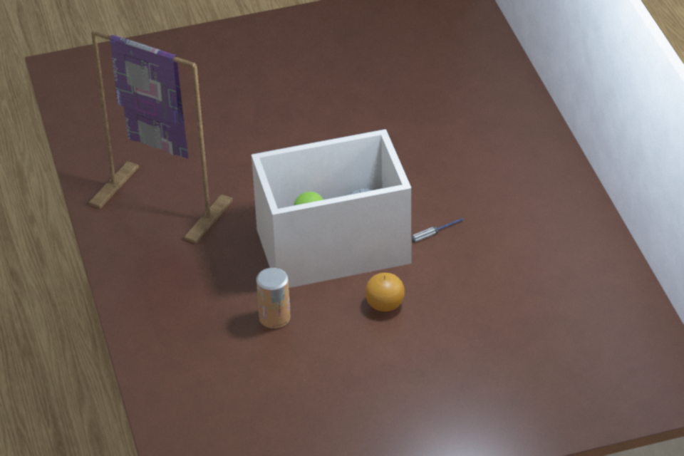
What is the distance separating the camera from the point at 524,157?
4.762m

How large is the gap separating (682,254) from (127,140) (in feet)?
4.462

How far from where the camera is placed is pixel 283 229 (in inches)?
171.12

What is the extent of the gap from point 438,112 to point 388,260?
0.543 m

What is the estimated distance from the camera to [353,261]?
446.2 cm

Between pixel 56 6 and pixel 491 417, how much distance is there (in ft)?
9.667

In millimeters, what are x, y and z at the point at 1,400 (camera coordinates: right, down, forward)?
(-883, 447, 5364)

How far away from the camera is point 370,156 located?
4.527 meters

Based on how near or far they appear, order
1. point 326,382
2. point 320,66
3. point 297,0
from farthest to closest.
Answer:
point 297,0
point 320,66
point 326,382

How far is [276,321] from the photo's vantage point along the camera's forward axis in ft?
14.289

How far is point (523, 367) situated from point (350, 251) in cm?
46.0

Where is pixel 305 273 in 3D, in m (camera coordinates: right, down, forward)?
(-0.079, 0.097, 4.448)

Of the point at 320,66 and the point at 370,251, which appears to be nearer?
the point at 370,251

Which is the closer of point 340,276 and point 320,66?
point 340,276

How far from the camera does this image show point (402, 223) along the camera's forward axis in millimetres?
4423

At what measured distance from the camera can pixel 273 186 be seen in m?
4.511

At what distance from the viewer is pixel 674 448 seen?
458.0 centimetres

